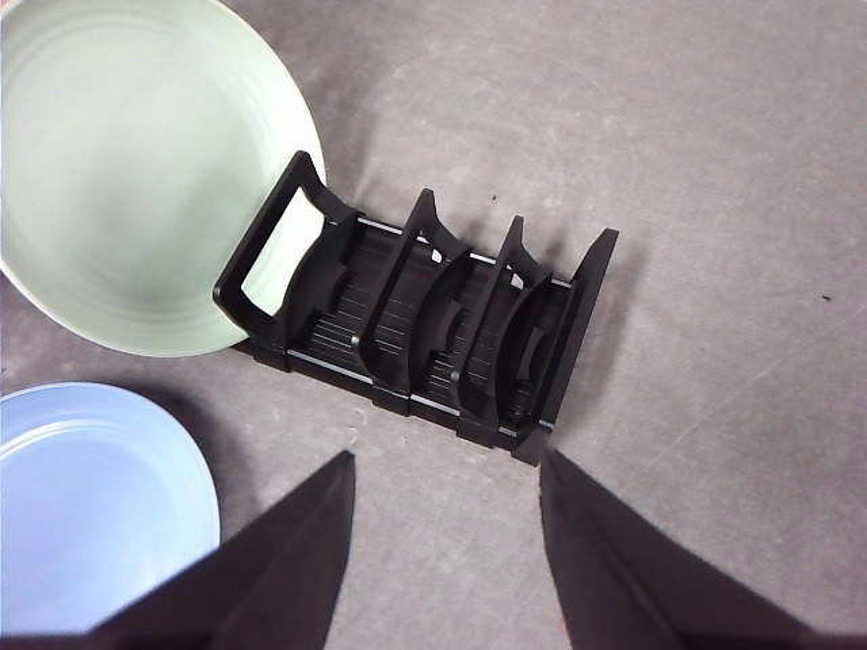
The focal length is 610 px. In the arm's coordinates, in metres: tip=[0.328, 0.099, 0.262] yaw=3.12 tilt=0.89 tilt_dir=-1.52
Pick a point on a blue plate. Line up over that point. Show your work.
Blue plate: pixel (95, 508)
Where the gripper would land: (480, 595)
Gap right in the image ≈ -0.216 m
Gap up in the image ≈ 0.044 m
Image right, in the arm's axes = (cos(yaw), sin(yaw)) = (cos(3.12), sin(3.12)) = (-1.000, 0.022)
Image up, in the arm's axes = (-sin(yaw), cos(yaw)) = (-0.022, -1.000)
Move = gap right * image right + gap up * image up = -0.216 * (-1.000, 0.022) + 0.044 * (-0.022, -1.000) = (0.215, -0.049) m
New position = tip + move = (0.328, 0.099) + (0.215, -0.049) = (0.543, 0.050) m
Length of the move = sqrt(0.215^2 + (-0.049)^2) = 0.221 m
Already lined up (within 0.02 m)? 0.221 >= 0.02, so no
